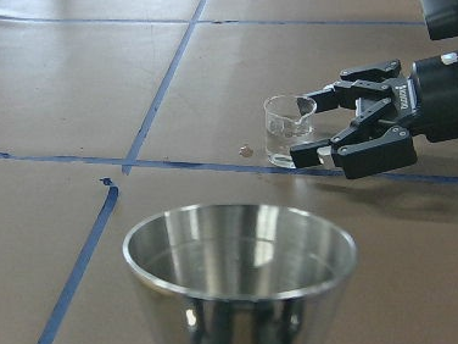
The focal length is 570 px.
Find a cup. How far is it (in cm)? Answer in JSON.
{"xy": [289, 111], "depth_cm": 56.2}
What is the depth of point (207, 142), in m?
0.602
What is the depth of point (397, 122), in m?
0.480
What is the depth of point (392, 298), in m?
0.408
